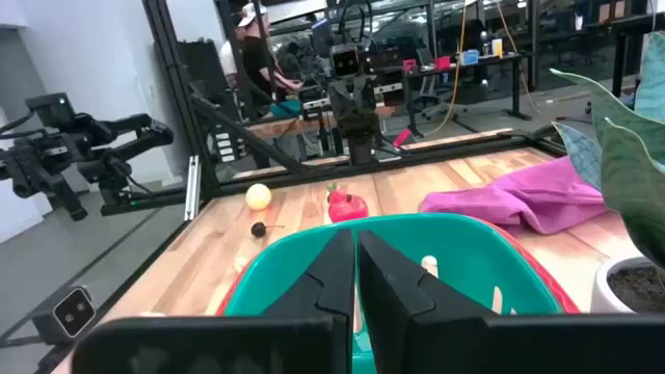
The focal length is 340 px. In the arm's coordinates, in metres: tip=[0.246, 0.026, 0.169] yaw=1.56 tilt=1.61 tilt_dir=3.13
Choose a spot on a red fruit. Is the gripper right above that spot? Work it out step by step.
Red fruit: pixel (347, 209)
Where the gripper would land: below the picture
Offset right in the picture ≈ -0.011 m
Offset up in the picture ≈ 0.352 m
Picture right, in the arm's axes = (cos(yaw), sin(yaw)) = (cos(1.56), sin(1.56)) = (0.011, 1.000)
Picture up, in the arm's axes = (-sin(yaw), cos(yaw)) = (-1.000, 0.011)
Move = offset right × picture right + offset up × picture up = -0.011 × (0.011, 1.000) + 0.352 × (-1.000, 0.011) = (-0.352, -0.007) m
New position = tip + move = (0.246, 0.026) + (-0.352, -0.007) = (-0.106, 0.019) m
Length of the move = √((-0.352)² + (-0.007)²) = 0.352 m
Lined up (within 0.02 m)? 0.352 ≥ 0.02, so no
